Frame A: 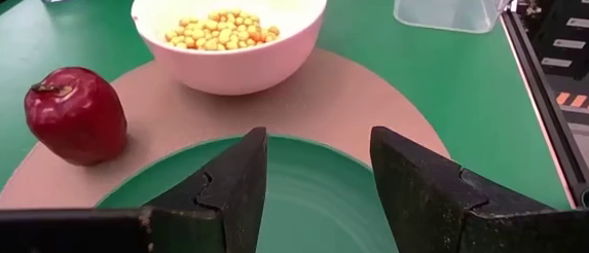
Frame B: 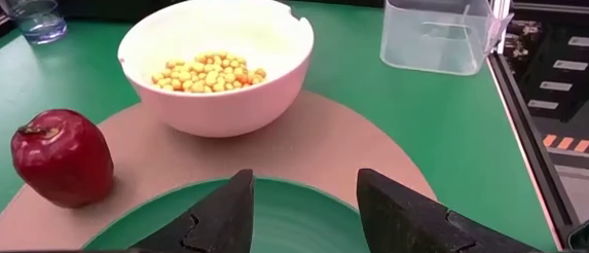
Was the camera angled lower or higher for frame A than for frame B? Lower.
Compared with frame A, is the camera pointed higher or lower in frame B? Higher.
